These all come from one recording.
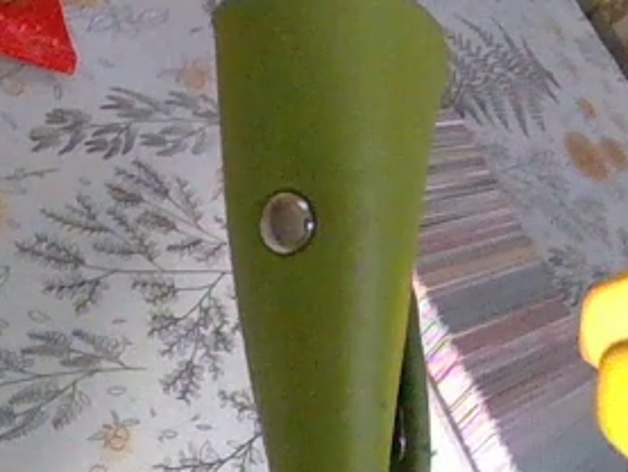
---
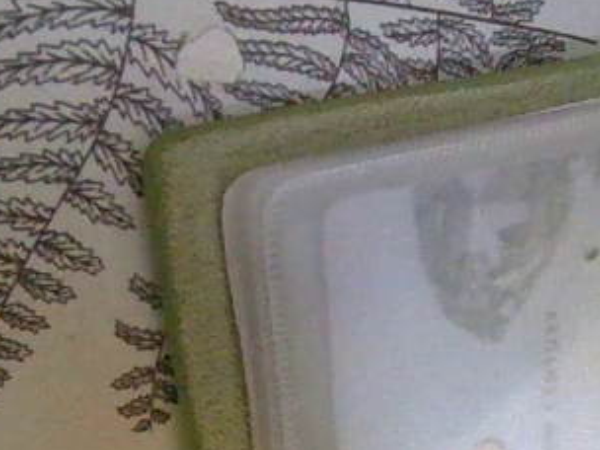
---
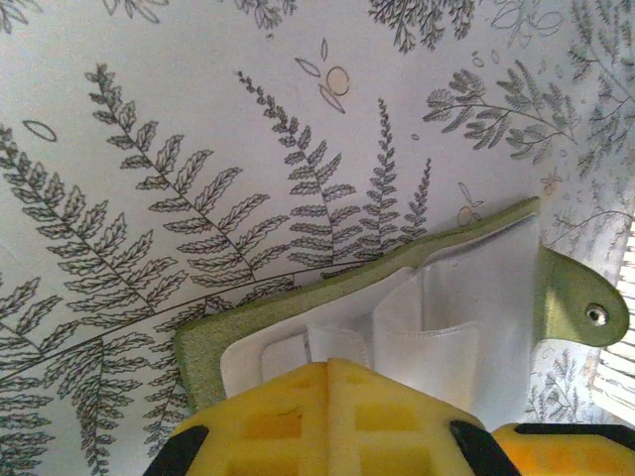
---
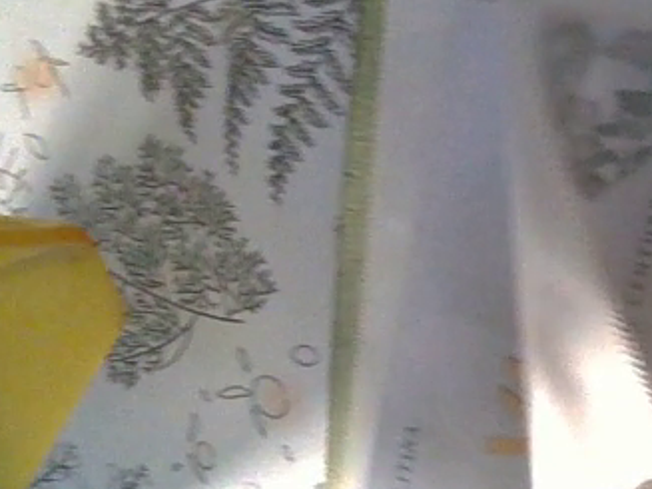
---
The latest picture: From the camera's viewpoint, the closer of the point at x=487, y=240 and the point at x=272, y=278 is the point at x=487, y=240.
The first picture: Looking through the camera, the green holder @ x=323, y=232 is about 7.9 centimetres away.
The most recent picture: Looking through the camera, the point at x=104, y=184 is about 18.4 centimetres away.
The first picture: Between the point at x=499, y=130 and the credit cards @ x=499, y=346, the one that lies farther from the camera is the point at x=499, y=130.
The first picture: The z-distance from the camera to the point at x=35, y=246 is 31.7 centimetres.
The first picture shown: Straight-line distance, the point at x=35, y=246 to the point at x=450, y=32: 35.2 centimetres.
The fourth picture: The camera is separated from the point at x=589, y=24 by 9.6 centimetres.
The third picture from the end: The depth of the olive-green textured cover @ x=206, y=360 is 8.4 centimetres.
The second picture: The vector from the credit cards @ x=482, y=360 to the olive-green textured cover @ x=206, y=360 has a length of 3.7 centimetres.
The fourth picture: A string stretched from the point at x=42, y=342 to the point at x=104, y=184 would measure 7.4 centimetres.
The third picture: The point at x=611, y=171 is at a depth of 21.4 centimetres.
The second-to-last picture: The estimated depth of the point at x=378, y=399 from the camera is 7.2 centimetres.
